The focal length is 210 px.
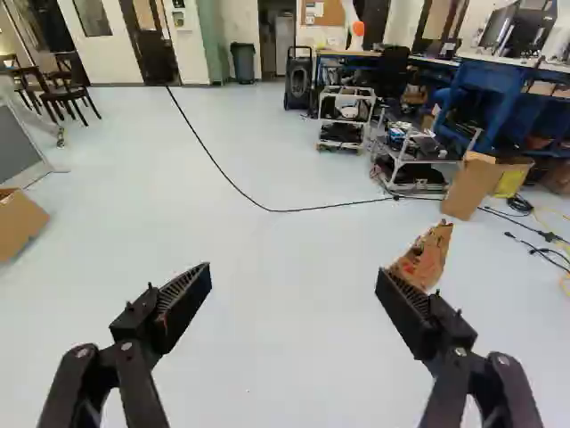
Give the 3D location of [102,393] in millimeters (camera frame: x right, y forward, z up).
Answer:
(-92, 98, -82)

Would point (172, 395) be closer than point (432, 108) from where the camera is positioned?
Yes

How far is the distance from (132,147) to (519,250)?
3742 millimetres

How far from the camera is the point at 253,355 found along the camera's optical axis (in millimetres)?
894

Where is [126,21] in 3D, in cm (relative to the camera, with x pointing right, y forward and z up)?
(-370.1, 449.6, 450.1)

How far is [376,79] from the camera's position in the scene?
117.70 inches

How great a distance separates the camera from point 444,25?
183.37 inches

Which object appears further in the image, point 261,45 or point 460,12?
point 261,45

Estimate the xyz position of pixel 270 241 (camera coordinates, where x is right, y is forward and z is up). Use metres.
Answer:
(-0.152, 1.413, -0.115)

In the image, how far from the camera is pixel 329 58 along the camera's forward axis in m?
3.269

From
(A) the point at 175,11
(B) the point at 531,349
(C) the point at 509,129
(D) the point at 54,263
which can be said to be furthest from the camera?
(A) the point at 175,11

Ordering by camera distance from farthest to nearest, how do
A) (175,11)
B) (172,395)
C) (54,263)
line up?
(175,11) > (54,263) > (172,395)

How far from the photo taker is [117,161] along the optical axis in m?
2.187

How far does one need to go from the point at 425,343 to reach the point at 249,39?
7.345 m

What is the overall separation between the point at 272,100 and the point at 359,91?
250.7 cm

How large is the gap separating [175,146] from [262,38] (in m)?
5.217

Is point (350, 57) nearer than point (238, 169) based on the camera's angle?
No

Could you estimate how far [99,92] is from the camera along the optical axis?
4.822 meters

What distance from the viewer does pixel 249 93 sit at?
4986mm

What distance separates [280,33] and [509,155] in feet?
21.093

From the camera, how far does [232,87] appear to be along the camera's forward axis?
5.417 metres

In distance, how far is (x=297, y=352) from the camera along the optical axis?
907 mm

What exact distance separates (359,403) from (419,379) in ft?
0.900
